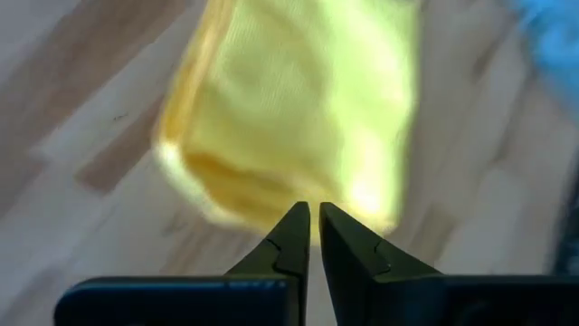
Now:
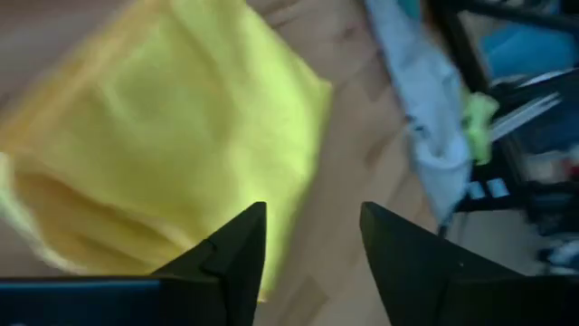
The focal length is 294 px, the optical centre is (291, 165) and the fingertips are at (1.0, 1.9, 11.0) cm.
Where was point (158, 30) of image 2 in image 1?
[239, 10]
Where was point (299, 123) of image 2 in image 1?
[391, 53]
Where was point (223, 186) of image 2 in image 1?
[329, 135]
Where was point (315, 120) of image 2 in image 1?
[407, 45]
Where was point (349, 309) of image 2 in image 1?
[483, 232]
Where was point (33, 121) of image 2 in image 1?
[179, 114]
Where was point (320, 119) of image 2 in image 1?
[412, 41]
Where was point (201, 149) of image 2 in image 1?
[303, 109]
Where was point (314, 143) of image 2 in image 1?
[411, 69]
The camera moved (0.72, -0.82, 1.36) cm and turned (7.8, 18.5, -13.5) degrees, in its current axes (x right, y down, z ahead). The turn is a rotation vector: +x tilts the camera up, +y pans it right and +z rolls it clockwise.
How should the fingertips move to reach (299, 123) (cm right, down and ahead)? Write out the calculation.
Match in image 1: (391, 53)
Lens distortion: small
Without the rotation = (391, 53) rotated by (-7.8, -18.5, 13.5) degrees = (308, 115)
Parallax in x = 308 - 299 = 9 px, too small to triangulate
Depth by eye ≈ 24.2 cm
Right of the camera = (x - centre x) · depth / focal length = (299 - 291) · 24.2 / 294 = 0.7 cm
Down from the camera = (y - centre y) · depth / focal length = (123 - 165) · 24.2 / 294 = -3.5 cm
Offset = (right, down, depth) - fingertips = (0.7, -3.5, 24.2) - (1.0, 1.9, 11.0) = (-0.3, -5.4, 13.2) cm
Between the fingers? no
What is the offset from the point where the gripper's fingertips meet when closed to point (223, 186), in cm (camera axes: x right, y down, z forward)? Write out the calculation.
Match in image 1: (329, 135)
Lens distortion: small, but the point shifts too little to triangulate reliably
Depth by eye ≈ 20.4 cm
Right of the camera = (x - centre x) · depth / focal length = (223 - 291) · 20.4 / 294 = -4.7 cm
Down from the camera = (y - centre y) · depth / focal length = (186 - 165) · 20.4 / 294 = 1.5 cm
Offset = (right, down, depth) - fingertips = (-4.7, 1.5, 20.4) - (1.0, 1.9, 11.0) = (-5.7, -0.4, 9.4) cm
Between the fingers? no
